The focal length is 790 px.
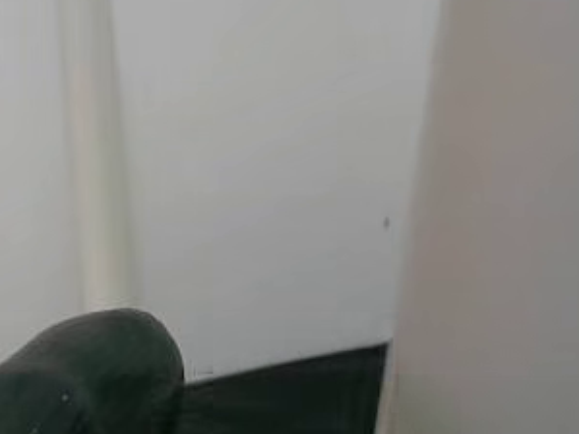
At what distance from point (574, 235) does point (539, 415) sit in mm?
19

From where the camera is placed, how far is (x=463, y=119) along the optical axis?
78mm

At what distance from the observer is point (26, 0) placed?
18.36 inches

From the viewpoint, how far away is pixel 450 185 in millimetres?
80

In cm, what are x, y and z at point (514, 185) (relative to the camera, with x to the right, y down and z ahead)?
(2.2, -0.3, 7.5)

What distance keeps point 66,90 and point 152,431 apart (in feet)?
1.422

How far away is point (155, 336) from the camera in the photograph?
0.090 meters

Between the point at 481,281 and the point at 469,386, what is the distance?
1.1 centimetres

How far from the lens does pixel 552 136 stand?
72 millimetres

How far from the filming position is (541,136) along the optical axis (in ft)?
0.237

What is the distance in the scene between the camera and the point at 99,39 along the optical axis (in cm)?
48.8

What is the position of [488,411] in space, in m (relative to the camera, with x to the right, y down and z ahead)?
(0.021, 0.020, 0.080)

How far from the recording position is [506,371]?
0.256 feet

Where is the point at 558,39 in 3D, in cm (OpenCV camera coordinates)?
(2.4, -1.6, 7.0)

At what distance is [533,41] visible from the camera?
0.071m
